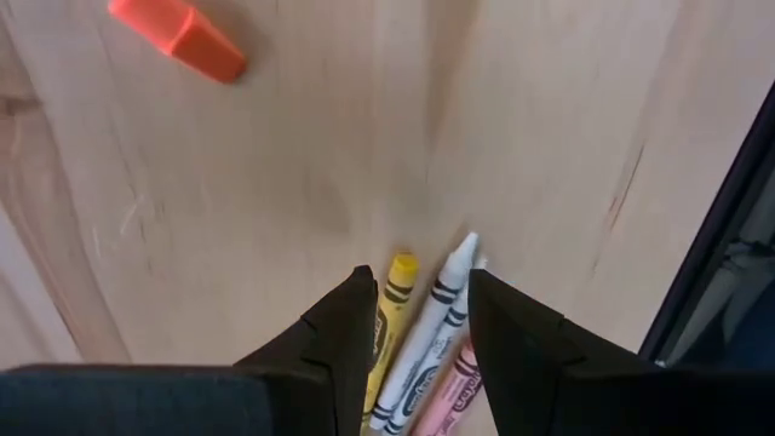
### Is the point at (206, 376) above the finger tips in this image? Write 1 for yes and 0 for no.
0

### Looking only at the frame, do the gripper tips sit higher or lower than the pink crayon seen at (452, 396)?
higher

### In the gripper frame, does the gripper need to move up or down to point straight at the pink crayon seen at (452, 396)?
down

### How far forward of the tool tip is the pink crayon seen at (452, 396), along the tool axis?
about 3.8 cm

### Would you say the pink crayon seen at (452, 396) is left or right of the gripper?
right

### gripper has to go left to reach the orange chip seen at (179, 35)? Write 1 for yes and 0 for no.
1

